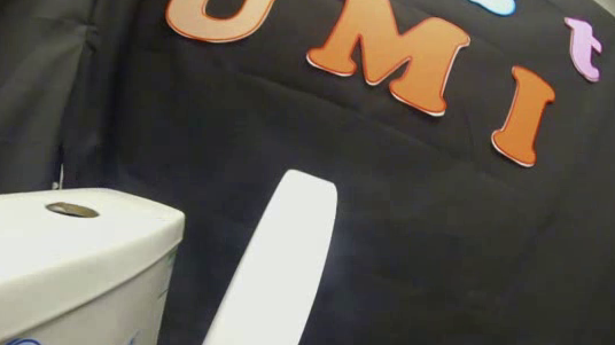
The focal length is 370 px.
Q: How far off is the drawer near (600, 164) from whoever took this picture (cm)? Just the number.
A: No drawer visible.
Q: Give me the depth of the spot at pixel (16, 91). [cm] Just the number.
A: 78
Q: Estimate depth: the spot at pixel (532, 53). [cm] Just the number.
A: 103
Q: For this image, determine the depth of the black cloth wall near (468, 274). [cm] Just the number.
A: 101
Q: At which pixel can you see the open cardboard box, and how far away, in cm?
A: Not in frame.
